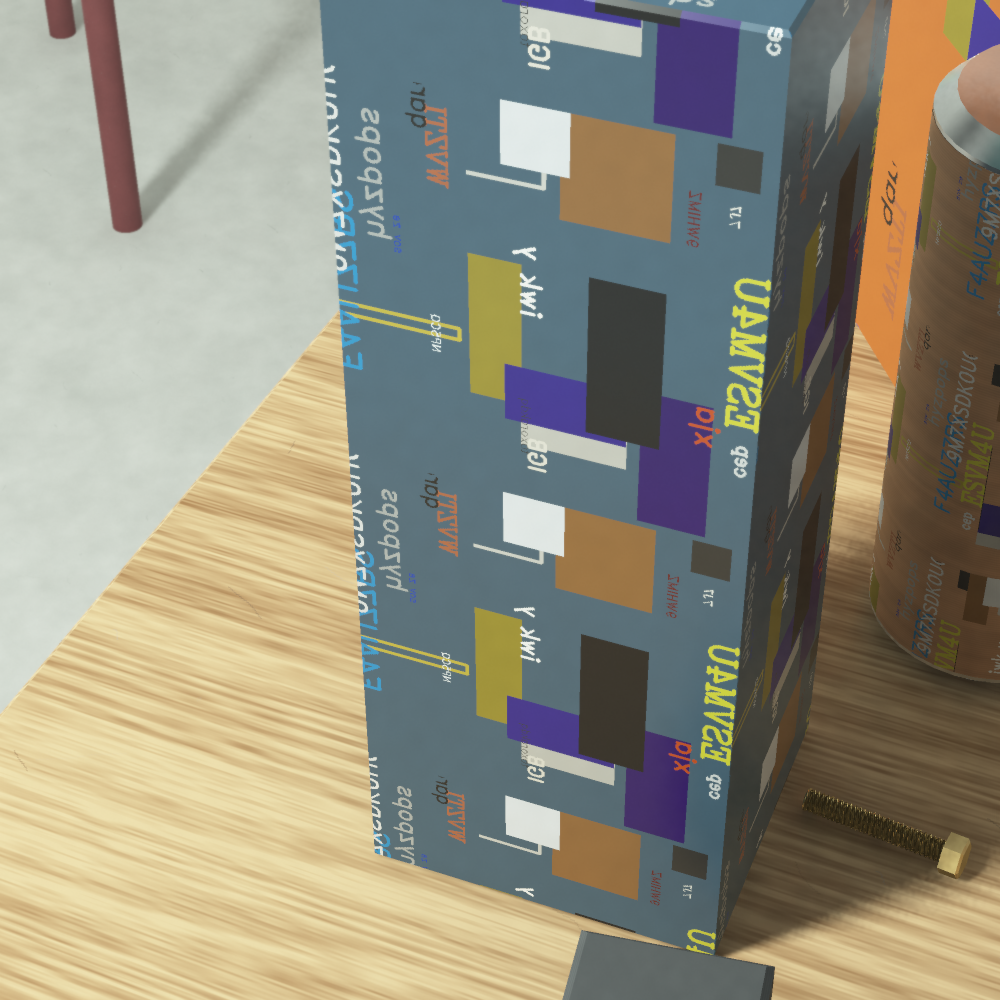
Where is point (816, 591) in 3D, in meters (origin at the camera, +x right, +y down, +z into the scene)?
(0.063, 0.018, 0.454)

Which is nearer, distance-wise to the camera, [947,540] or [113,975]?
[113,975]

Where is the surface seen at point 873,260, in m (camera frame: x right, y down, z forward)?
(0.095, -0.061, 0.580)

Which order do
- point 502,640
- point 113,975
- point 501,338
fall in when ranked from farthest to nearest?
point 113,975, point 502,640, point 501,338

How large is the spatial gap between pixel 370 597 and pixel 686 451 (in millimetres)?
78

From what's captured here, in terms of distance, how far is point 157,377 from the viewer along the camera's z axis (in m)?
1.944

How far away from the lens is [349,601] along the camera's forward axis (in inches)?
20.54

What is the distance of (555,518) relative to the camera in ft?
1.268

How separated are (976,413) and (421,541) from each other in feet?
0.399

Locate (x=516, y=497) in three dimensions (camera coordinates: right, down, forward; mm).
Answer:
(3, 0, 387)

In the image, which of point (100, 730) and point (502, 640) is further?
point (100, 730)

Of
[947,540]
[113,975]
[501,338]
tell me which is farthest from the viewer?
[947,540]

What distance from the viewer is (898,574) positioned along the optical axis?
494 mm

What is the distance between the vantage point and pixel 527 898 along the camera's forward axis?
0.454 m

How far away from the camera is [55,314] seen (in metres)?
2.014

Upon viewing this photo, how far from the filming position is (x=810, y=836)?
0.467m

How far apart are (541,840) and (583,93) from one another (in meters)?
0.166

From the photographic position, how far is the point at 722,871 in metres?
0.428

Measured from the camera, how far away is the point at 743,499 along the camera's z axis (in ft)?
1.207

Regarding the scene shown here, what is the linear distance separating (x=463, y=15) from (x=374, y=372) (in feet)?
0.236

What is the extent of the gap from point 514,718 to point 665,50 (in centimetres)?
14.6

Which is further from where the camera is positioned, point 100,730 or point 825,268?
point 100,730

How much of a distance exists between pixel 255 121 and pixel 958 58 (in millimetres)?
1806
